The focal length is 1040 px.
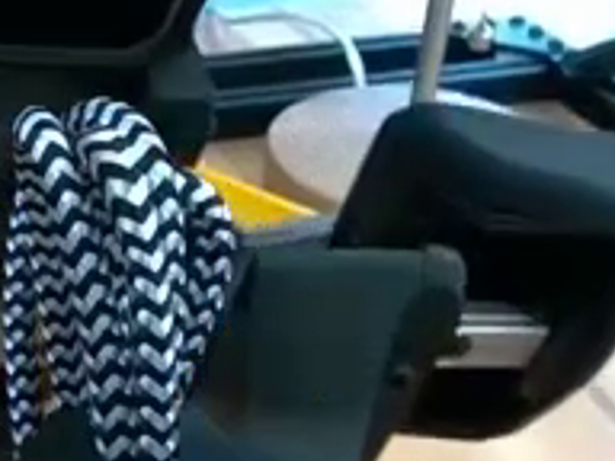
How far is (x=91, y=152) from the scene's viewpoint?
0.102m

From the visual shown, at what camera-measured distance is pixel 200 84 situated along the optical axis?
14.9 cm

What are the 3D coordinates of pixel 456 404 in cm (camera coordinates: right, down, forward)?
(2.4, 3.0, 18.8)

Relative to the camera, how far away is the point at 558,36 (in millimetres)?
688

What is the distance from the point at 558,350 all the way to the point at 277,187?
1.155 feet

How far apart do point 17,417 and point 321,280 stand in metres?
0.042

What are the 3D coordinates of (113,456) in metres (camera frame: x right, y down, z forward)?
(-0.017, 0.020, 0.091)

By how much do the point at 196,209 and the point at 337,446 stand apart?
4.3cm

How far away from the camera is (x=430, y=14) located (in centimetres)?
49.2

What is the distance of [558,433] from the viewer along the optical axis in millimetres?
415

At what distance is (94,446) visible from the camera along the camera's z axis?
0.092 m

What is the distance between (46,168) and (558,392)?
100 millimetres

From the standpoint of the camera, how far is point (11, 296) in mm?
106

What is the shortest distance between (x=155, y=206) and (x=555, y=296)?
3.38 inches

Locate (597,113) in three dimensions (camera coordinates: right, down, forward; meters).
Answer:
(0.155, -0.064, 0.646)

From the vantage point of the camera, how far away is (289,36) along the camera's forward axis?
67.6 centimetres

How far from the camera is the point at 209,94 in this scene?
14.8 centimetres

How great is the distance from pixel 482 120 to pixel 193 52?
0.136 feet
